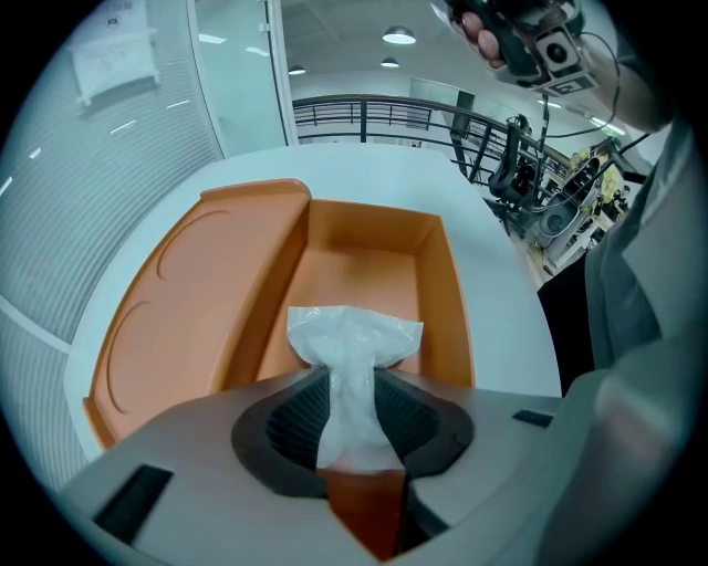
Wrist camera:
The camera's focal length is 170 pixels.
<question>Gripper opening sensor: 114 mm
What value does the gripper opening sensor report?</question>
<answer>The gripper opening sensor reports 114 mm.</answer>
<question>please estimate depth for the spot at (227, 259)
[centimetres] Leave out the unit.</question>
<answer>10.3</answer>
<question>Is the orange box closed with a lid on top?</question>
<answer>No, it is open.</answer>
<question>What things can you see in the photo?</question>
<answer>I can see a gripper, a white plastic packet, an open orange box, a white table, a glass partition, a dark railing, ceiling lights, a person's hand holding a device, and some equipment in the background.</answer>
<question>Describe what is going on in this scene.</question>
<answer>A gripper with black ribbed fingers is holding a white plastic packet over an open orange box on a white table. A person at the right holds up another device, and behind the table there is a dark railing with more equipment to the right. A glass partition with horizontal lines stands on the left.</answer>
<question>From this vantage point, how far off is the bag at (354, 370), in centimetres? Leave out the unit.</question>
<answer>10.6</answer>
